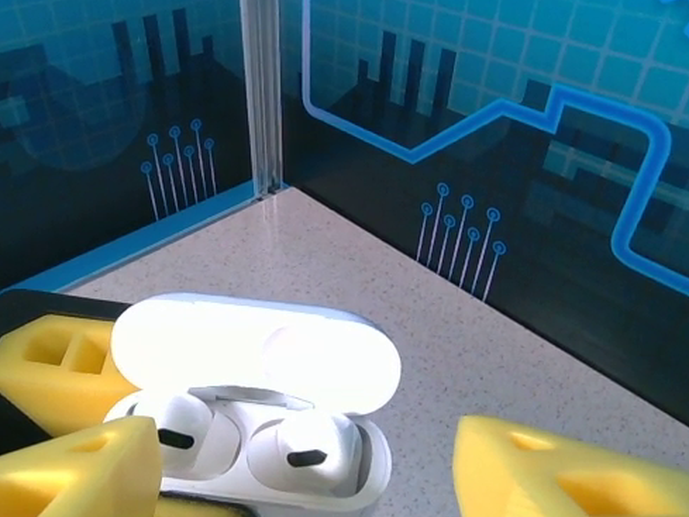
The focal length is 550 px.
finger-to-open white charging case at (254, 348) gap: 1 inch
